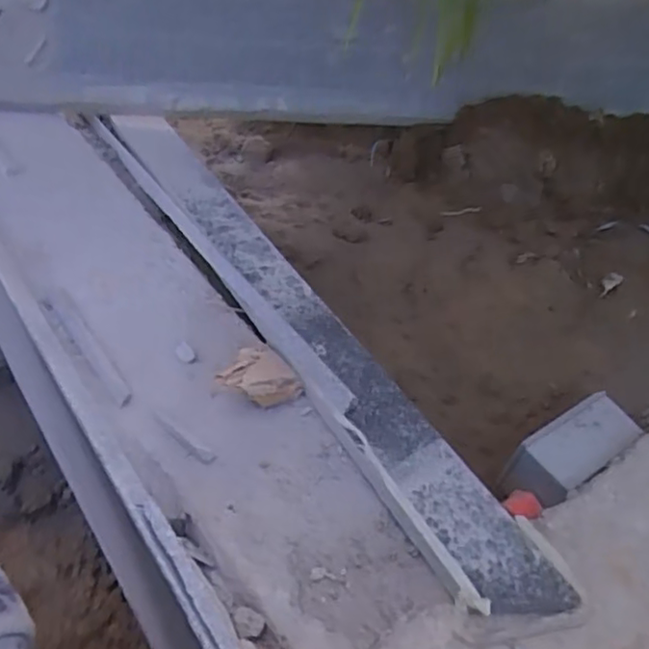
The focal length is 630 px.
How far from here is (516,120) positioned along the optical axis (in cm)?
84.3

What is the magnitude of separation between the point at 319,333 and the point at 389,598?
246 millimetres

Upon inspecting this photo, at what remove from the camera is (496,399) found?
26.70 inches

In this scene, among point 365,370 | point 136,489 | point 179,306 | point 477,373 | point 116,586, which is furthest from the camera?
point 116,586

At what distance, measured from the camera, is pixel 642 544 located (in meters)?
0.472

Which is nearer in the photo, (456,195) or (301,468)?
(301,468)

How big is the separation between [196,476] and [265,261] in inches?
10.04

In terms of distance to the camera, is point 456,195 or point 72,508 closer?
point 456,195

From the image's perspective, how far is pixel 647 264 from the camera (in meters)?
0.807

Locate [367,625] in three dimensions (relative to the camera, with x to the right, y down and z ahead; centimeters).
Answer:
(2.8, 19.7, 41.4)

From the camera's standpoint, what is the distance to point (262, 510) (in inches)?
18.43

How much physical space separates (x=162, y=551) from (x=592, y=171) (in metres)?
0.752

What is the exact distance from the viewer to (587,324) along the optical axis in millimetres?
740

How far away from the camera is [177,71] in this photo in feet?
2.816

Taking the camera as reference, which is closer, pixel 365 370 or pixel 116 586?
pixel 365 370

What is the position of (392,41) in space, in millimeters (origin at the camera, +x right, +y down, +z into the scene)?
(85, -356, 793)

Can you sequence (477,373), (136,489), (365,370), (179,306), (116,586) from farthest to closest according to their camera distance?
(116,586) → (477,373) → (179,306) → (365,370) → (136,489)

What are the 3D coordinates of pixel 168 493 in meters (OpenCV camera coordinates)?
(-0.121, 0.130, 0.487)

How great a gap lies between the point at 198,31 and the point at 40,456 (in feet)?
4.038

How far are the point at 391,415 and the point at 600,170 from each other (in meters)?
0.566

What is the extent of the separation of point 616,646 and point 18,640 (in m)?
0.364

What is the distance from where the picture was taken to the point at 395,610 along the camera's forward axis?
0.422 metres

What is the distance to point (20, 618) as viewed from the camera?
30.6cm
